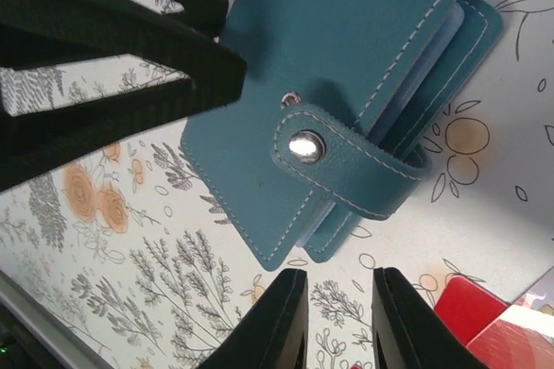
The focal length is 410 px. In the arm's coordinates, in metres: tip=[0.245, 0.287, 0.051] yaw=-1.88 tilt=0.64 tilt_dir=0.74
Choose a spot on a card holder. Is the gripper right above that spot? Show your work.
Card holder: pixel (345, 5)
Going straight down, the gripper lands at: (420, 234)
Gap right in the image ≈ -0.010 m
Gap up in the image ≈ 0.068 m
Image right, in the arm's axes = (cos(yaw), sin(yaw)) = (cos(-1.88), sin(-1.88)) = (-0.304, -0.953)
Image up, in the arm's axes = (-sin(yaw), cos(yaw)) = (0.953, -0.304)
Move = gap right · image right + gap up · image up = -0.010 · (-0.304, -0.953) + 0.068 · (0.953, -0.304) = (0.068, -0.011) m
New position = tip + move = (0.245, 0.287) + (0.068, -0.011) = (0.313, 0.276) m
Distance to move = √(0.068² + (-0.011)²) = 0.069 m
Lined up (within 0.02 m)? 0.069 ≥ 0.02, so no
